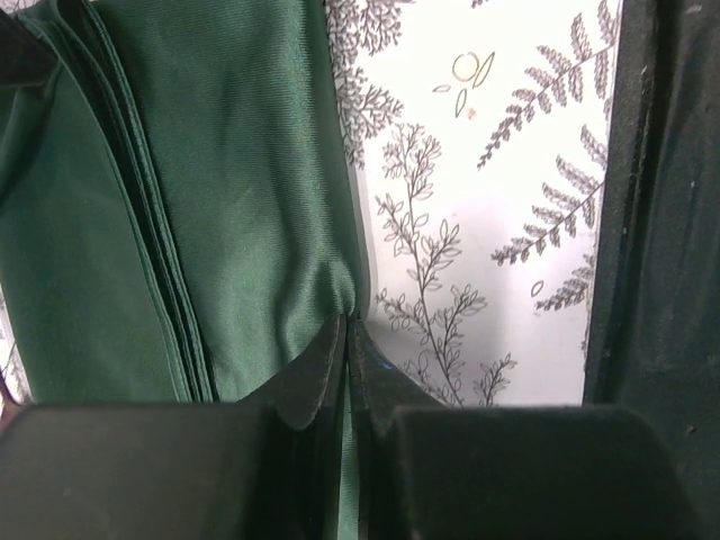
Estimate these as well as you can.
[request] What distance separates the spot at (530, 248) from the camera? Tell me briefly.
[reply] I'd say 13.1 cm.
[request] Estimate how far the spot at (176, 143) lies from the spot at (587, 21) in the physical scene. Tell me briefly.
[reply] I get 13.2 cm.
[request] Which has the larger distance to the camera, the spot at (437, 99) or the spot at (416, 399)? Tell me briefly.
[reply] The more distant is the spot at (437, 99).
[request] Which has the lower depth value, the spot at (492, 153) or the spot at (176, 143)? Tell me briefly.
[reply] Closer: the spot at (492, 153)
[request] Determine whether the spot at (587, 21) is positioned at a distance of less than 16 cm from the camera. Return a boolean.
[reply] True
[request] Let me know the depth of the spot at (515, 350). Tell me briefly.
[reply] Somewhere near 14.0 cm.
